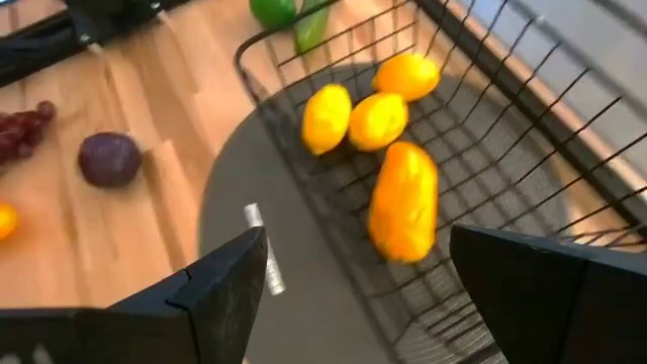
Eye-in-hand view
sideways and up-down TCP shift to the yellow lemon at (380, 114)	4 centimetres right; 0 centimetres up
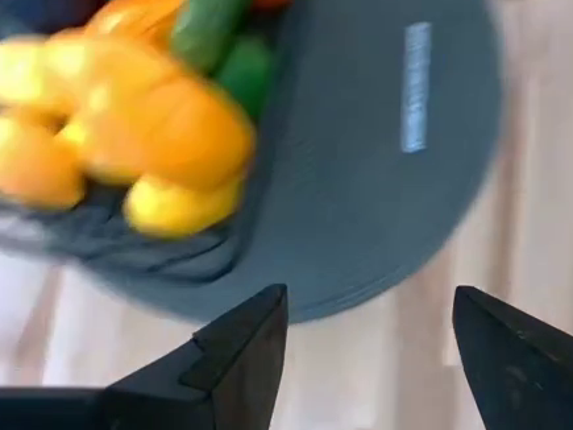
sideways and up-down TCP shift to the green fruit at (245, 71)	7 centimetres left; 6 centimetres up
